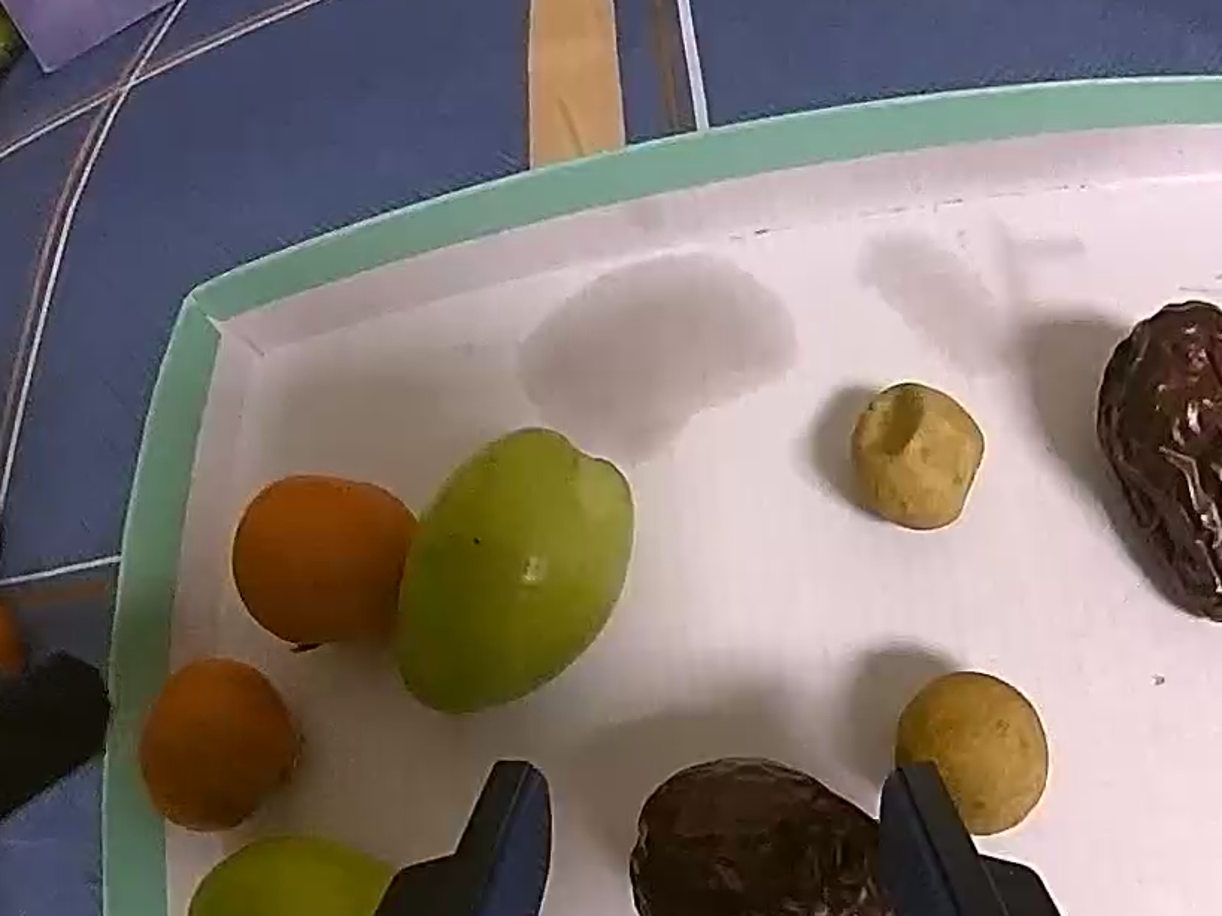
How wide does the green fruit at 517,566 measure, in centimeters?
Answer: roughly 3.6 centimeters
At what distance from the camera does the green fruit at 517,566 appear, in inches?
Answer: roughly 5.8 inches
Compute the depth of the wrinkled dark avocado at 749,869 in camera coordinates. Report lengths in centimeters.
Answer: roughly 12.5 centimeters
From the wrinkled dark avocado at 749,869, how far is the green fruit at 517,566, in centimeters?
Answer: roughly 6.0 centimeters
